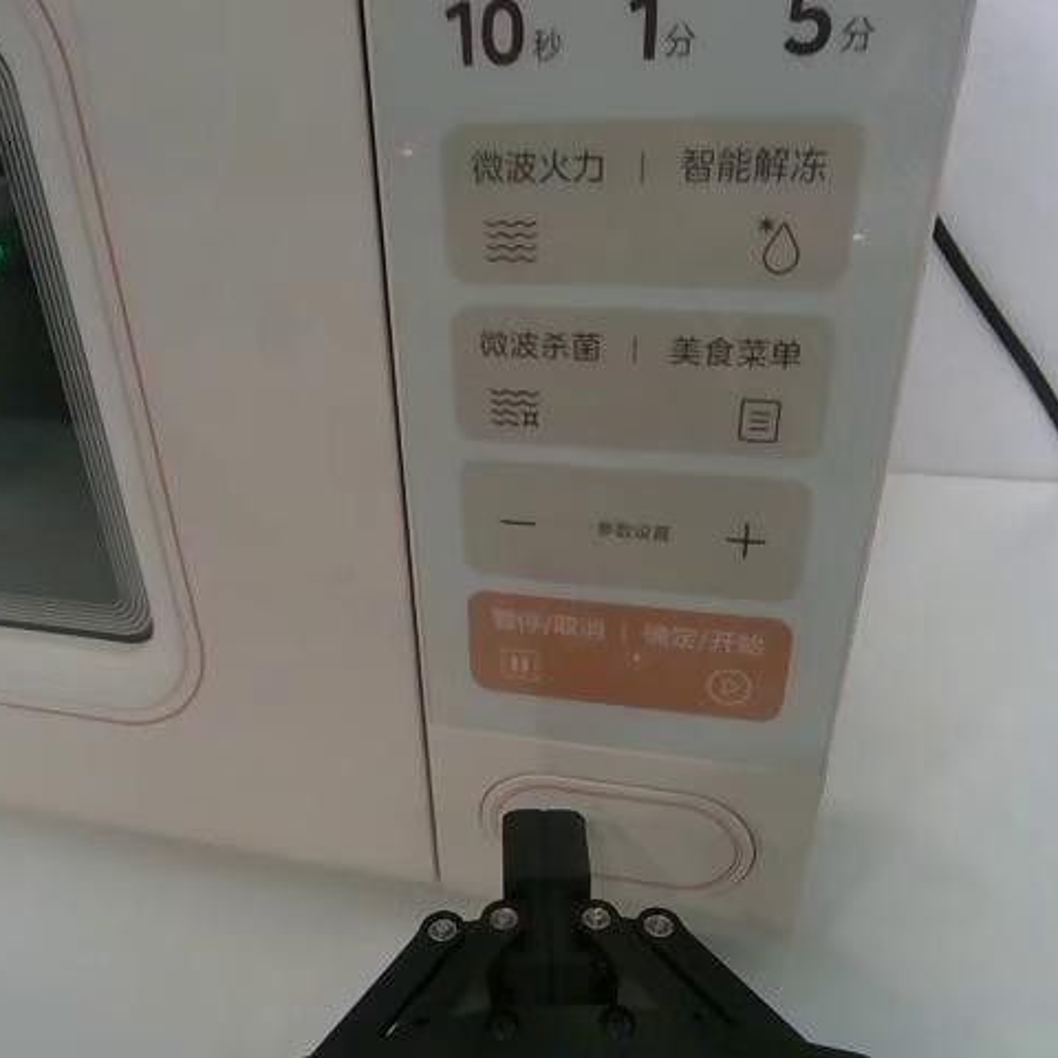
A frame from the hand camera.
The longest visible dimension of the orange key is 6 cm.
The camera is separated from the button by 18 cm.
